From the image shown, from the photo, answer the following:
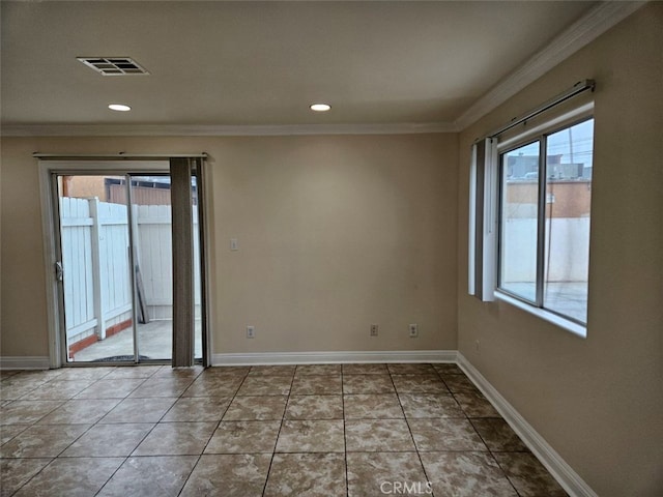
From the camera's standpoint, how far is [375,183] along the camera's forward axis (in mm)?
3779

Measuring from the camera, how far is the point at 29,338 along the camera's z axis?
12.6 feet

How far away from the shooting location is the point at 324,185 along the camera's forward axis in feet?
12.4

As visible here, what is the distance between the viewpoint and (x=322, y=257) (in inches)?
151

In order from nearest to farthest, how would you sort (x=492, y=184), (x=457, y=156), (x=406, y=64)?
(x=406, y=64), (x=492, y=184), (x=457, y=156)

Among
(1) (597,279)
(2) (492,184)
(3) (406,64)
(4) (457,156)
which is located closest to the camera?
(1) (597,279)

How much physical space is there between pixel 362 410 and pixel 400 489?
88 centimetres

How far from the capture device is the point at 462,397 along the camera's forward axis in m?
3.10

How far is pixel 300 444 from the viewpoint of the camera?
97.1 inches

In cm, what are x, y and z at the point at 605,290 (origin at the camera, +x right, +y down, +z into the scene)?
(129, 20, 172)

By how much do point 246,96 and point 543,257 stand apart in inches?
93.9

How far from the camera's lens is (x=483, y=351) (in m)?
3.20

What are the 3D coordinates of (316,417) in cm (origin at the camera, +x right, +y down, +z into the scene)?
(-12, 130, 281)

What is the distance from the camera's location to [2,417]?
2891 mm

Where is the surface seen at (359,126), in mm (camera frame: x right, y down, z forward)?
(287, -1225, 3688)

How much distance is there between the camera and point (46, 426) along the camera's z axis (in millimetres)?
2762

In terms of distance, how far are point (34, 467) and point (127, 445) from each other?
0.51 meters

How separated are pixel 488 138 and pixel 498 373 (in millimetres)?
1862

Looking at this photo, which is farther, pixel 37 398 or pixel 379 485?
pixel 37 398

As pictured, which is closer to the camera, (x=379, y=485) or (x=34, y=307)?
(x=379, y=485)

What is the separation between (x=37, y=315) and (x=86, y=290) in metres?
0.51

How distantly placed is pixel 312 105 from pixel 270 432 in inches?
100

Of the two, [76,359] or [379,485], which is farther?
[76,359]
